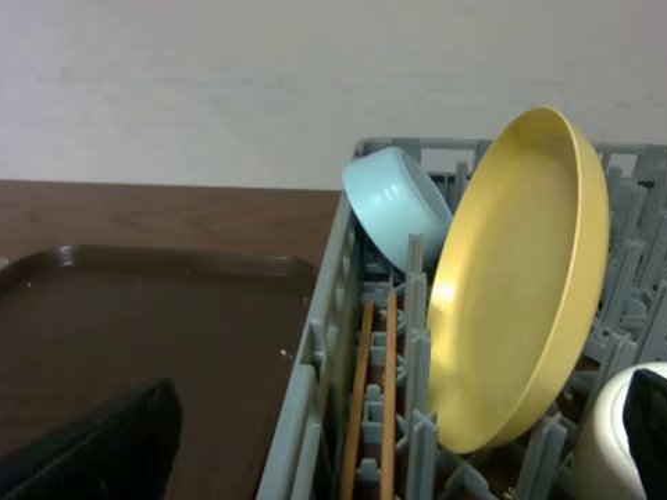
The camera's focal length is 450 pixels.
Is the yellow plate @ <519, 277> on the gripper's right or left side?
Right.
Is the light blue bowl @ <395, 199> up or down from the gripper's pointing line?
Down.
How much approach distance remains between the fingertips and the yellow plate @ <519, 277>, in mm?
Approx. 170 mm.
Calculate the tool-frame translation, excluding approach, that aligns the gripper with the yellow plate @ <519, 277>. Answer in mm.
75 mm right / 58 mm down.
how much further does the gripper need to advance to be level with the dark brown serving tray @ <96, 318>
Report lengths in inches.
Approx. 9.5 in.
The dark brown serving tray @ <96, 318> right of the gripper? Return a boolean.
False
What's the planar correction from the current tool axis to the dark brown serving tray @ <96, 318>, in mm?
250 mm left / 138 mm down.
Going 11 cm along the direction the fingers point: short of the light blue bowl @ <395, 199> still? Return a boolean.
True
